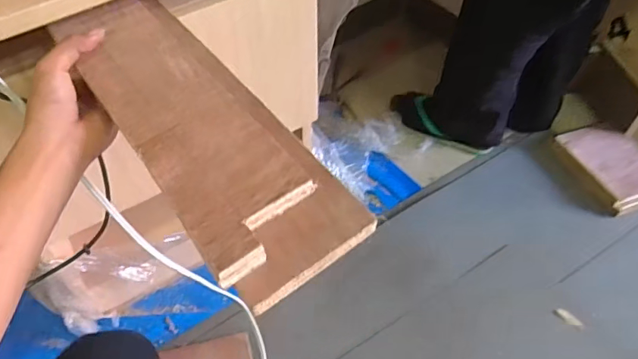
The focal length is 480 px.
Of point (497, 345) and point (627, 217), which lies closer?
point (497, 345)

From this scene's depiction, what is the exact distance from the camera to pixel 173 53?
0.46 meters

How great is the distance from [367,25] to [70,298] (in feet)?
3.67

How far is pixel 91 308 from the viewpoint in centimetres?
81.1

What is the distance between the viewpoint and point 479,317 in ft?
2.92

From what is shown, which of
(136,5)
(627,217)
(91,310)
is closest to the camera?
(136,5)

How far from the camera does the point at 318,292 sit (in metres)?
0.86

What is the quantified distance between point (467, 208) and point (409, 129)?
0.25 m

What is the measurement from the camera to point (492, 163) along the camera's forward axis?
1076 mm

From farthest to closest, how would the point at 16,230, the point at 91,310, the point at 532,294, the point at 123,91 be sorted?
the point at 532,294
the point at 91,310
the point at 123,91
the point at 16,230

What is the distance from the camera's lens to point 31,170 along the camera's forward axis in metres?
0.39

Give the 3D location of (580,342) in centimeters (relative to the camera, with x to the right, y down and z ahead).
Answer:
(43.8, 27.5, 84.5)

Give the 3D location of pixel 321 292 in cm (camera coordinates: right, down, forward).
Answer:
(0.3, 20.4, 86.2)

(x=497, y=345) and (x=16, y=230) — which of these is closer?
(x=16, y=230)

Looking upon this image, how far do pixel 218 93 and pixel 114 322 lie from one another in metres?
0.59

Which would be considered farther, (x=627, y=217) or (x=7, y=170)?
(x=627, y=217)

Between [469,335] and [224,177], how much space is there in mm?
660

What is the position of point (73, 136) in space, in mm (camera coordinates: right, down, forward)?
(-221, -39, 413)

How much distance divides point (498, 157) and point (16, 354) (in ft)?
3.44

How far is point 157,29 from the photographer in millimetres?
482

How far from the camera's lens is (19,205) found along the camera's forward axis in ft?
1.21

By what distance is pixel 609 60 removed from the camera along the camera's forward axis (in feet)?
3.59

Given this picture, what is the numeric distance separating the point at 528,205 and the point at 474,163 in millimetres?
139
